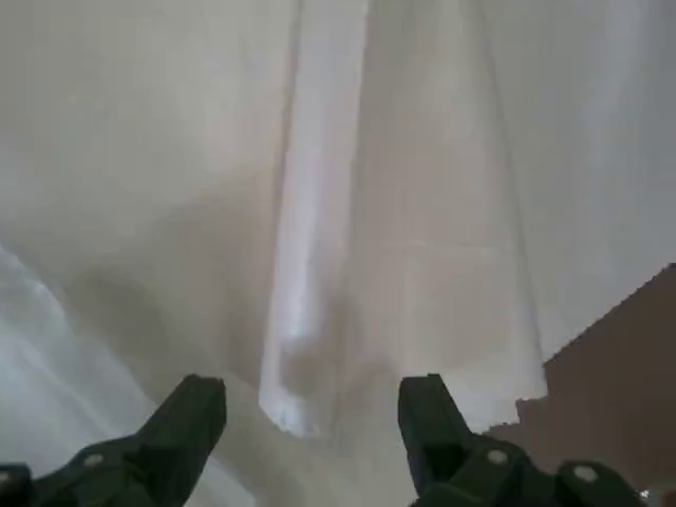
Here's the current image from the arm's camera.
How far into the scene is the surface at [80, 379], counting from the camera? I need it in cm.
Roughly 17.6 cm.
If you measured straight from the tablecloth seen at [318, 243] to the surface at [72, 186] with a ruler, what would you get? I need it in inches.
Roughly 4.2 in.
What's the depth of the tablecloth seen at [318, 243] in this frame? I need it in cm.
Roughly 19.4 cm.
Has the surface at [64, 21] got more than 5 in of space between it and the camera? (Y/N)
Y.
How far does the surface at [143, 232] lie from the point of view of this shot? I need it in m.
Roughly 0.178 m.
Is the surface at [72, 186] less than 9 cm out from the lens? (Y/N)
N.
